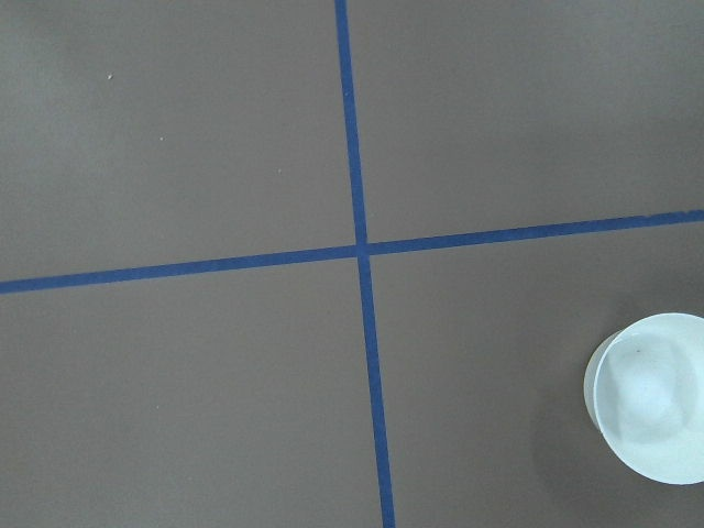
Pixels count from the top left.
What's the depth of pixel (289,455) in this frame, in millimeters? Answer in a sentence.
Pixel (289,455) lies at roughly 414 mm from the camera.
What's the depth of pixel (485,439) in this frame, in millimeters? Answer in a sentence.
Pixel (485,439) lies at roughly 413 mm from the camera.
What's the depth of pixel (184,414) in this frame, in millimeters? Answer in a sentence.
Pixel (184,414) lies at roughly 418 mm from the camera.
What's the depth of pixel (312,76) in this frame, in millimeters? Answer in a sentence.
Pixel (312,76) lies at roughly 445 mm from the camera.
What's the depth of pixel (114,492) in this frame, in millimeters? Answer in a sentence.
Pixel (114,492) lies at roughly 413 mm from the camera.
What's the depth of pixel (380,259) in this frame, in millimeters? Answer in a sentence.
Pixel (380,259) lies at roughly 429 mm from the camera.
